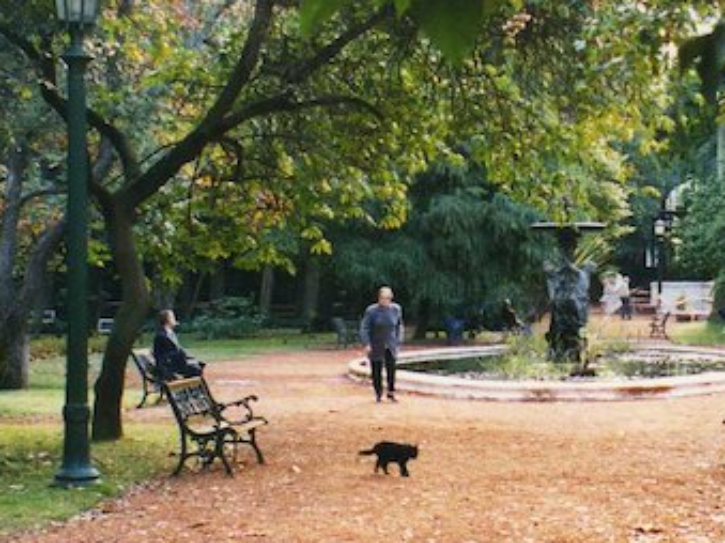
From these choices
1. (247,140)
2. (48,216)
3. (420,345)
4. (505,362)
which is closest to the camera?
(247,140)

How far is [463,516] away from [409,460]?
2.66 m

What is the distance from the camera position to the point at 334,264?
36.5 m

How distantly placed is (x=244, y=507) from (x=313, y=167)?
581 cm

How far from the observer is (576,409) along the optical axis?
1797 centimetres

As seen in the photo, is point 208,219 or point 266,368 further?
point 266,368

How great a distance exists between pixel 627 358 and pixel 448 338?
36.9 feet

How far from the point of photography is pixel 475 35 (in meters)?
1.38

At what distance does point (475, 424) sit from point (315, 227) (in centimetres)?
355

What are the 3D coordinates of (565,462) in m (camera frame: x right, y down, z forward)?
(2.27, 2.13, 12.65)

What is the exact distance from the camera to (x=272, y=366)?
1091 inches

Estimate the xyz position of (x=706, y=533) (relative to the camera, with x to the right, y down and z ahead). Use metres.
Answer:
(2.76, 2.10, 8.95)

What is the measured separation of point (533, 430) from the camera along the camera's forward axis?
50.6 feet

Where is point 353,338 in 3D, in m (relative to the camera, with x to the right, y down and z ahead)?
(-0.23, 2.10, 35.93)

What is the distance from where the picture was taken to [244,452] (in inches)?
550

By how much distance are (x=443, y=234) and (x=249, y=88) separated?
2103 centimetres

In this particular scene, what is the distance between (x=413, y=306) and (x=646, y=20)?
27.1 meters

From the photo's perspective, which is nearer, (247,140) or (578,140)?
(578,140)

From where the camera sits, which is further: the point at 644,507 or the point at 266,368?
the point at 266,368

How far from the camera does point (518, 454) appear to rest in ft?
43.9

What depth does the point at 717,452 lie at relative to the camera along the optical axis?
43.1ft

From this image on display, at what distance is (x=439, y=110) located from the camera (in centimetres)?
1405

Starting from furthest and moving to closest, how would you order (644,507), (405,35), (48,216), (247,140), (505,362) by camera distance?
(48,216) > (505,362) > (247,140) > (405,35) > (644,507)
